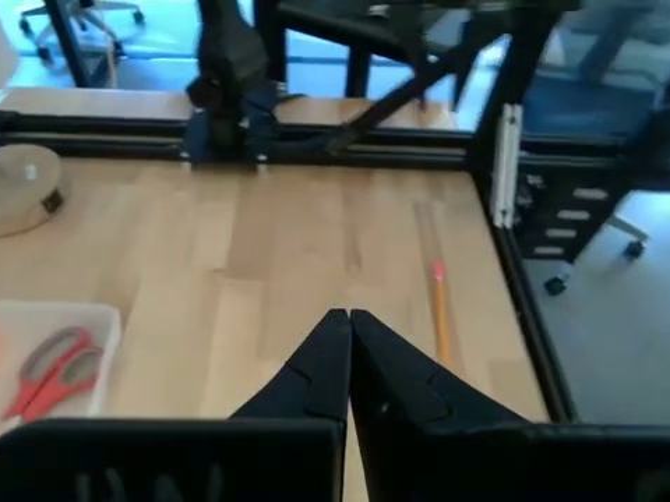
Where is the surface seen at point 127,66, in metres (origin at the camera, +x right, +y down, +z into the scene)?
(-1.054, -0.938, 2.227)

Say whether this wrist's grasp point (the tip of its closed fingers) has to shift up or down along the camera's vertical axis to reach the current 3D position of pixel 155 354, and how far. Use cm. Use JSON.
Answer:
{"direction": "down", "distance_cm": 8.5}

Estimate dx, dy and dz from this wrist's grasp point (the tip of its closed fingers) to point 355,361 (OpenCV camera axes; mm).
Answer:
(1, 1, -24)

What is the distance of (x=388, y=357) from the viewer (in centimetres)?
7.9

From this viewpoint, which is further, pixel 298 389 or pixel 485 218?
pixel 485 218

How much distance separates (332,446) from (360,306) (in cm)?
47.2

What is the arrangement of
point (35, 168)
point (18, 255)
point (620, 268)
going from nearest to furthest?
1. point (18, 255)
2. point (35, 168)
3. point (620, 268)

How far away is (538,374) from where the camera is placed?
0.473 m

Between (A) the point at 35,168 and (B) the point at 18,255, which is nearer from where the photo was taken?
(B) the point at 18,255

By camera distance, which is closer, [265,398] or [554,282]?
[265,398]

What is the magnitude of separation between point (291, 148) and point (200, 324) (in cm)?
28.9

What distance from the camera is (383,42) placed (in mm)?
808

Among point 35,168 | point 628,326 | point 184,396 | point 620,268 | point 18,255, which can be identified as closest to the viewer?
point 184,396

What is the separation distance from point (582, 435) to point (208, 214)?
57.4cm

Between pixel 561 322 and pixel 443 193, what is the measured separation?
3.486ft

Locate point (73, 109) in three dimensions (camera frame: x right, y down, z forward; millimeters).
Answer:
(-408, -220, 676)

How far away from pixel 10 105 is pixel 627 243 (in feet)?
6.316

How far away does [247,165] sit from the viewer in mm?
644

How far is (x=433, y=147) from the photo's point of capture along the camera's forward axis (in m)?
0.682

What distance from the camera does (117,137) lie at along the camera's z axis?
64.5cm

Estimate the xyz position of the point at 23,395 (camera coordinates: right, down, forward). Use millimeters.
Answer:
(-289, 134, 396)

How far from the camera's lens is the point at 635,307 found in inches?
60.80

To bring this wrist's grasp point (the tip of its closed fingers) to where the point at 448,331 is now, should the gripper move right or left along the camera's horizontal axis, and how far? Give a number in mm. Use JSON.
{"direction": "right", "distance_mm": 119}

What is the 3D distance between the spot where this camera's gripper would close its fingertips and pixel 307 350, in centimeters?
3.0

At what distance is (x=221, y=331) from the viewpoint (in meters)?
0.469

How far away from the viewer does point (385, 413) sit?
7.2 centimetres

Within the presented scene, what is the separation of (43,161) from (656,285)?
6.022 ft
